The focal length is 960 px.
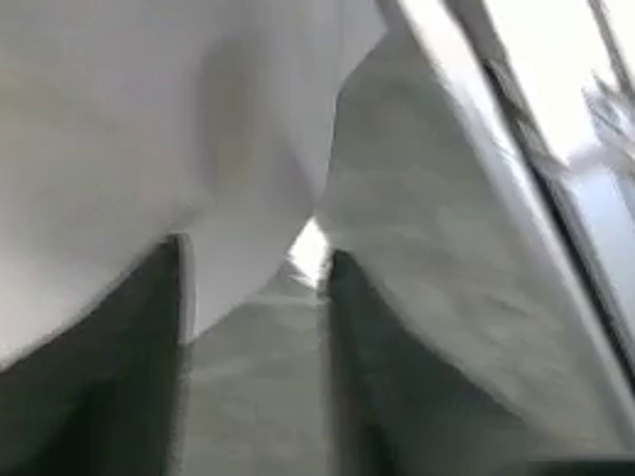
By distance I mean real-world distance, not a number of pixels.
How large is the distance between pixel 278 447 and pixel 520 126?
0.277 feet

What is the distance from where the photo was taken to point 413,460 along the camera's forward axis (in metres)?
0.073

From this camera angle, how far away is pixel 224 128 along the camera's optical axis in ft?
0.503

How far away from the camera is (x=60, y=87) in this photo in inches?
5.78

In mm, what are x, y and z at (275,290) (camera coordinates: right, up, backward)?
(-8, -10, -186)

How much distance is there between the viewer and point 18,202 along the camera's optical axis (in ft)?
0.511

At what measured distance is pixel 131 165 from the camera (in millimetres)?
155

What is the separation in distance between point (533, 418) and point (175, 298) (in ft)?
0.341

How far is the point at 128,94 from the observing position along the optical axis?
148 mm

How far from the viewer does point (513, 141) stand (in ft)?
0.566

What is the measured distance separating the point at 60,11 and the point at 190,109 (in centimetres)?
2.5

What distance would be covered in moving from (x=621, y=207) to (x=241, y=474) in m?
0.096

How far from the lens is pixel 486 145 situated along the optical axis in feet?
0.567

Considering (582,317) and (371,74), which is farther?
(582,317)

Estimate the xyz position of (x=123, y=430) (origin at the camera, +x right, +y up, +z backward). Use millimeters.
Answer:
(-19, -19, -96)

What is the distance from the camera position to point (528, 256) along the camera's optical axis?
0.607 feet

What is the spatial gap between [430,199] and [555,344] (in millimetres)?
43

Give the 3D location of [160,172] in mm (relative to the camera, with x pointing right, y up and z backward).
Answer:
(-26, 11, -156)

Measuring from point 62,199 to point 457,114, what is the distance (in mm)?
70
